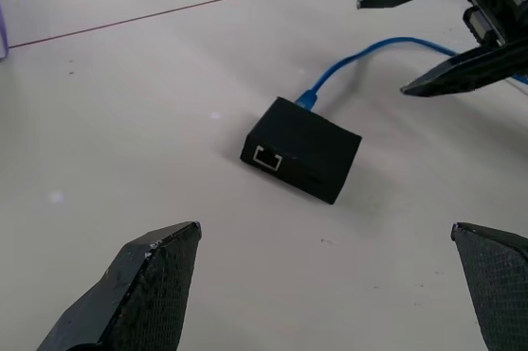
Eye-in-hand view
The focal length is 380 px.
**Question:** Find the true width of the small black box near <296, 146>.
**Answer:** ~53 mm

**Question:** Estimate the distance between the camera and the small black box near <296, 146>.
**Answer:** ~194 mm

**Question:** What is the direct line distance between the port near <264, 156> and the small black box near <296, 146>?
**Answer:** ~17 mm

